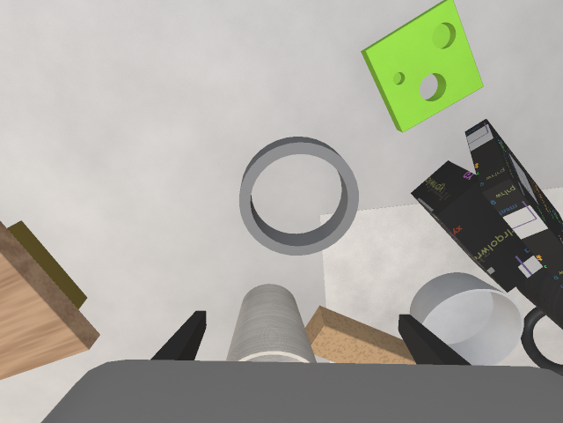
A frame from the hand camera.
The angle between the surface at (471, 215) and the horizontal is 0°.
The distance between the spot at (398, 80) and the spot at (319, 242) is 13.7 cm.
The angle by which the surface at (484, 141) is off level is 90°.
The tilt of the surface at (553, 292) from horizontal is 90°.
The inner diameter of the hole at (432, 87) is 2.0 cm.
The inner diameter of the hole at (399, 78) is 0.9 cm.
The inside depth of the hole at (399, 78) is 0.8 cm.
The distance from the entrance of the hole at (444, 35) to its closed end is 0.8 cm.
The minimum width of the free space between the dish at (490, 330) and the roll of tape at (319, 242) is 10.1 cm.
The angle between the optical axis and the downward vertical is 22°.
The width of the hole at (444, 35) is 1.7 cm.
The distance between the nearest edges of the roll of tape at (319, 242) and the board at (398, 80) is 4.8 cm.
